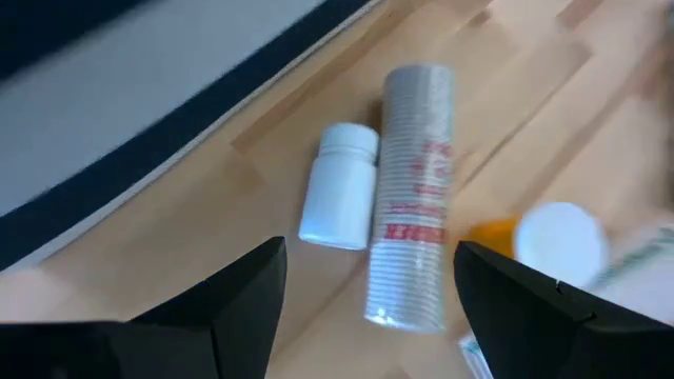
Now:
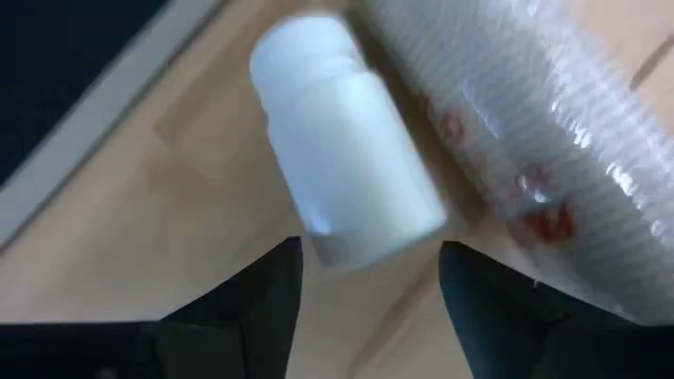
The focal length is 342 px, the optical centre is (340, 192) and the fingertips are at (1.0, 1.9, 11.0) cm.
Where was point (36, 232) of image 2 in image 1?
[141, 200]
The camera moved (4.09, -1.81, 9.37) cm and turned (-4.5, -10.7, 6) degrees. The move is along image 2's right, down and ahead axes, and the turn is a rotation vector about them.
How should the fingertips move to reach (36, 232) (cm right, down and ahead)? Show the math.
Match in image 1: (141, 200)
Lens distortion: small
With the camera's turn undone = (141, 200) rotated by (4.5, 10.7, -6) degrees = (219, 189)
Parallax in x = 219 - 36 = 183 px
Pixels from centre = 219 - 340 = -121 px
Depth = (focal length * move right - pixels from centre * move ahead) / parallax = (342 * 4.09 - (-121) * 9.37) / 183 = (1398.78 - (-1133.77)) / 183 = 2532.55 / 183 = 13.8 cm
Right of the camera = (x - centre x) * depth / focal length = (36 - 340) * 13.8 / 342 = -12.3 cm
Down from the camera = (y - centre y) * depth / focal length = (232 - 192) * 13.8 / 342 = 1.6 cm
Offset = (right, down, depth) - fingertips = (-12.3, 1.6, 13.8) - (1.0, 1.9, 11.0) = (-13.3, -0.3, 2.8) cm
Between the fingers? no
